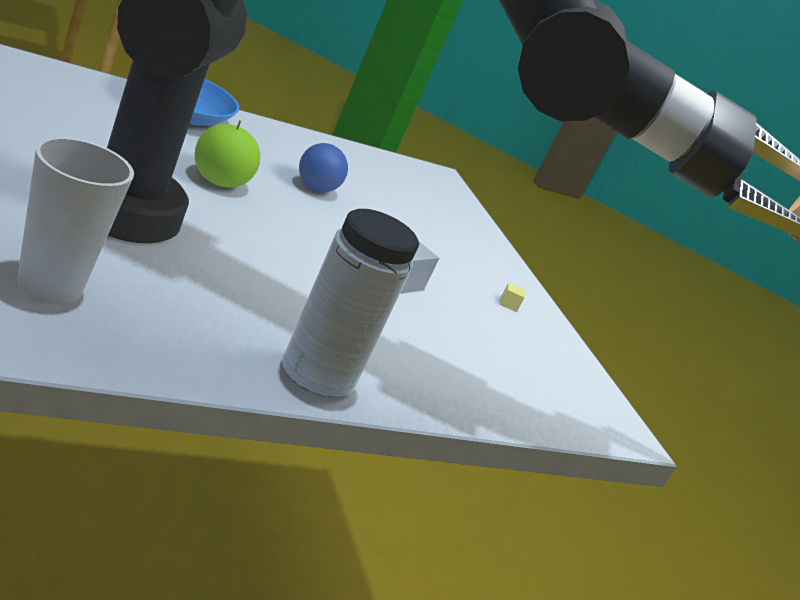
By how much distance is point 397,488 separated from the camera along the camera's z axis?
1.872 m

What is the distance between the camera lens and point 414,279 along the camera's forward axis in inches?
39.95

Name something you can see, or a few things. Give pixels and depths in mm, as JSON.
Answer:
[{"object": "jar", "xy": [350, 302], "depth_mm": 750}, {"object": "ball", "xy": [323, 167], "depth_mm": 1112}]

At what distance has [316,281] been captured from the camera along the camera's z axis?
77.2 cm

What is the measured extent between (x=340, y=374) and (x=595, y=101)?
11.25 inches

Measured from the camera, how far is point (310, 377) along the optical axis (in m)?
0.783

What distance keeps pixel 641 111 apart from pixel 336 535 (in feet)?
3.713

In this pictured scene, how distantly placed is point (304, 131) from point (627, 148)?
9.245 feet

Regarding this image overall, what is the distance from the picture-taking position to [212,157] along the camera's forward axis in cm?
101.7

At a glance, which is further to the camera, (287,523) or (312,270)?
(287,523)

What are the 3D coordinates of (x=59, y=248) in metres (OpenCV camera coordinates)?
(-0.251, -0.038, 0.729)

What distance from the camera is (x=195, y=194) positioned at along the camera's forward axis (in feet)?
3.329

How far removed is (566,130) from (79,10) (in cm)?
184.6

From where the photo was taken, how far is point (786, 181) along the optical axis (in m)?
3.761

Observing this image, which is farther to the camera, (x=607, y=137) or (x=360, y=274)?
(x=607, y=137)

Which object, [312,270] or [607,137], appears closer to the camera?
[312,270]

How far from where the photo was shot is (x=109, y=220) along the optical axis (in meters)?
0.737

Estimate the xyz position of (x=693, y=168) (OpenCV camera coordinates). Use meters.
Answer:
(0.224, -0.100, 0.756)
